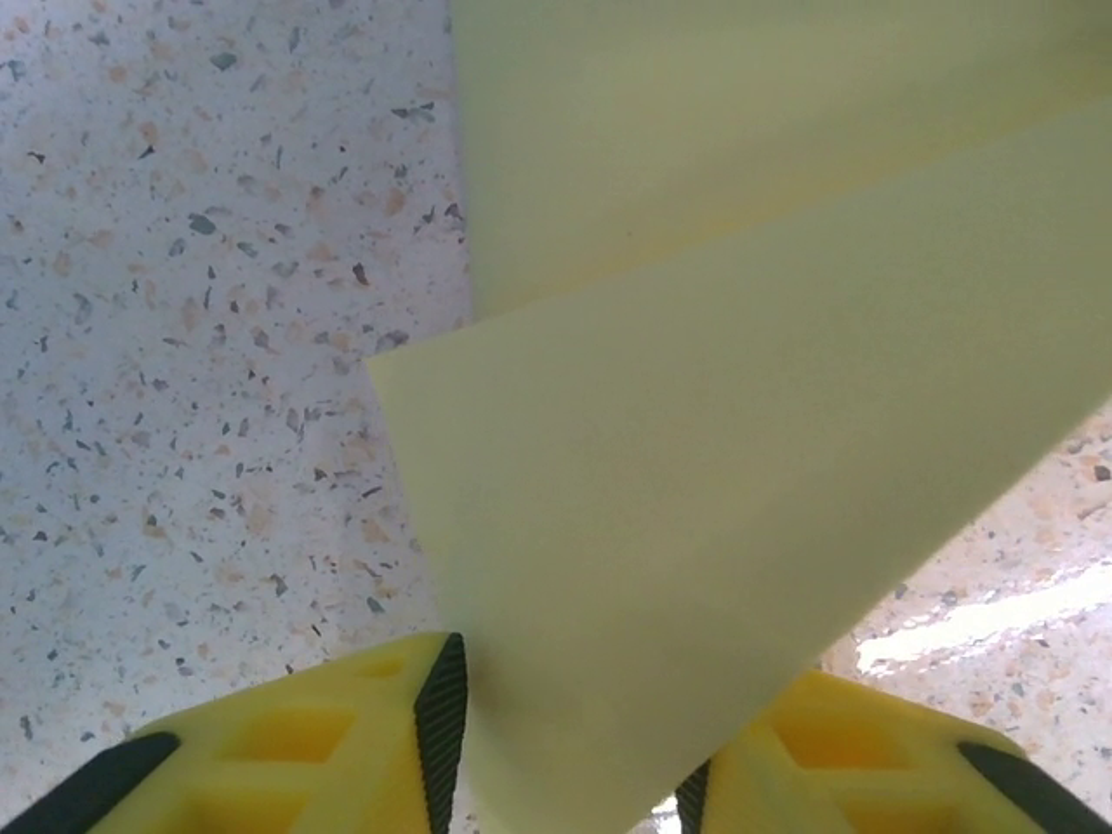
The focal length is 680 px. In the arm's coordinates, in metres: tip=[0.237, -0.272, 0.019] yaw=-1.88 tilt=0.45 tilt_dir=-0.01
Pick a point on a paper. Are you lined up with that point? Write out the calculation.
Paper: pixel (638, 129)
Where the gripper would land: (565, 664)
Offset right in the picture ≈ 0.010 m
Offset up in the picture ≈ 0.075 m
Picture right, in the arm's axes = (cos(yaw), sin(yaw)) = (cos(-1.88), sin(-1.88)) = (-0.304, -0.953)
Picture up, in the arm's axes = (-sin(yaw), cos(yaw)) = (0.953, -0.304)
Move = offset right × picture right + offset up × picture up = 0.010 × (-0.304, -0.953) + 0.075 × (0.953, -0.304) = (0.068, -0.032) m
Goal = tip + move = (0.237, -0.272) + (0.068, -0.032) = (0.305, -0.304) m
Distance to move = √(0.068² + (-0.032)²) = 0.075 m
Lined up (within 0.02 m)? 0.075 ≥ 0.02, so no
